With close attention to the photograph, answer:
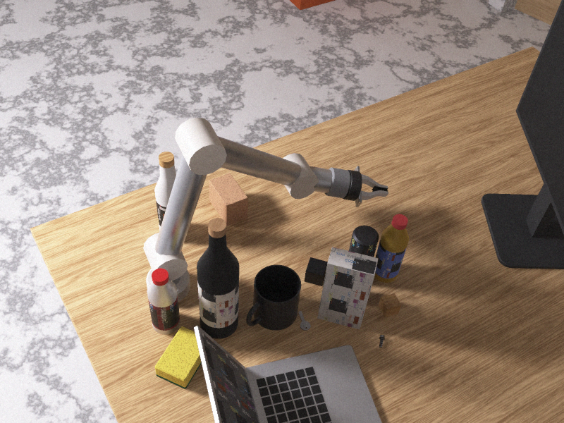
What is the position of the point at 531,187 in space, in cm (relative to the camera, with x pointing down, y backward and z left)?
(-5.8, -163.1, -61.5)

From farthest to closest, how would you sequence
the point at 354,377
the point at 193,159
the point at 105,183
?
1. the point at 105,183
2. the point at 354,377
3. the point at 193,159

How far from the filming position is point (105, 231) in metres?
1.459

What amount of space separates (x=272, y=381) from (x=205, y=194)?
0.506 metres

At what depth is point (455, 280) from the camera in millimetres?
1426

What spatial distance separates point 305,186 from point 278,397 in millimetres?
434

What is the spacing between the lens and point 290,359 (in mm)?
1264

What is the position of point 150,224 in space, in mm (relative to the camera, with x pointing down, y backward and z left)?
(29, -1481, 295)

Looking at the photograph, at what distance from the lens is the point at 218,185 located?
1.476 metres

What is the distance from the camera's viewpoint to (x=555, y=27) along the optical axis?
4.582 ft

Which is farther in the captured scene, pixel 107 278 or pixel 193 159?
pixel 107 278

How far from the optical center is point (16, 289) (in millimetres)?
2291

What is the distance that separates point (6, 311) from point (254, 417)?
138.7 centimetres

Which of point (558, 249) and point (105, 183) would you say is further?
point (105, 183)

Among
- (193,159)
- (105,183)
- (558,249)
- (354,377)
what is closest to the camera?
(193,159)

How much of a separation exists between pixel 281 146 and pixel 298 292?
51.9cm

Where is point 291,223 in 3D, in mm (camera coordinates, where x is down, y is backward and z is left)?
(27, -1508, -22)

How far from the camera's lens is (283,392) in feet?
3.995

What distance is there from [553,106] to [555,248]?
32.2 cm

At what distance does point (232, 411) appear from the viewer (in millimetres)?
1060

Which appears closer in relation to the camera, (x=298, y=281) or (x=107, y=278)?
(x=298, y=281)

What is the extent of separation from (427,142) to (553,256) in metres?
0.434

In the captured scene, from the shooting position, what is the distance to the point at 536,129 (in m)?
1.479
